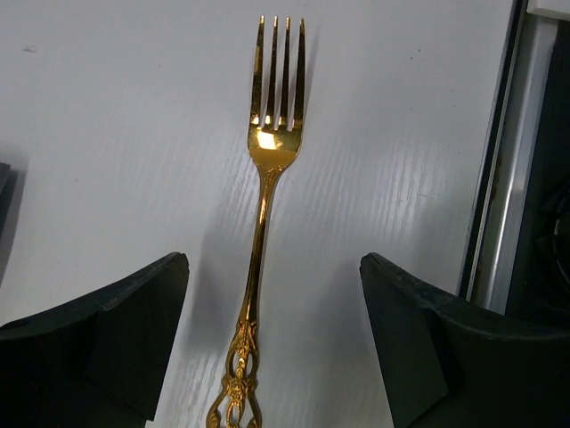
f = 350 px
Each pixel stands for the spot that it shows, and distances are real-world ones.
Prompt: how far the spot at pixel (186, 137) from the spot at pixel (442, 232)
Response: 13.2 centimetres

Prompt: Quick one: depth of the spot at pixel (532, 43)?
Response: 16.2 centimetres

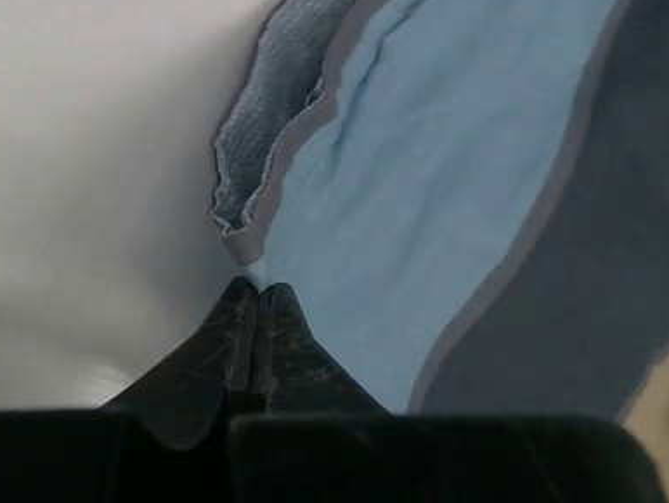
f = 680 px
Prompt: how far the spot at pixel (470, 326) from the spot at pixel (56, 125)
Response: 16.9 centimetres

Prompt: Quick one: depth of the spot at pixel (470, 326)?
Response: 26.9 centimetres

